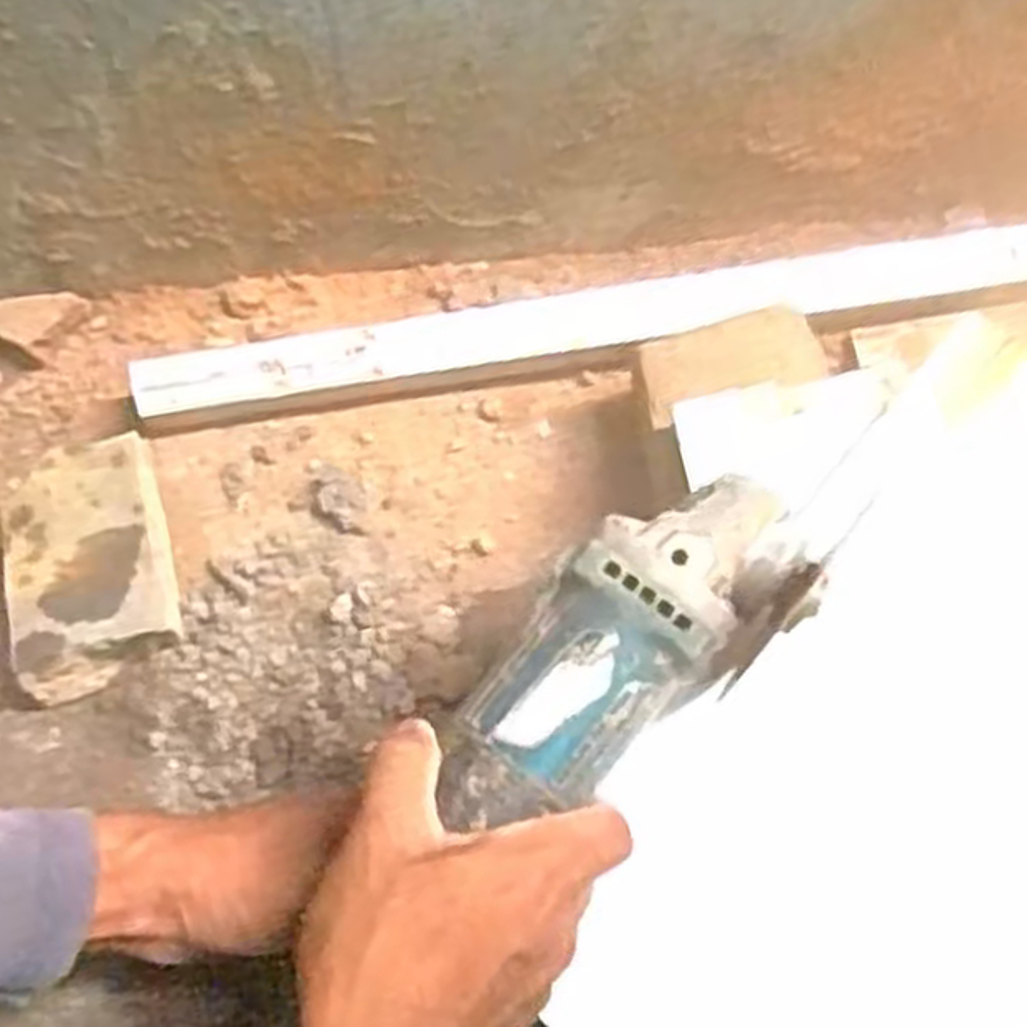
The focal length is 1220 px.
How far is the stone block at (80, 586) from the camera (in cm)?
60.4
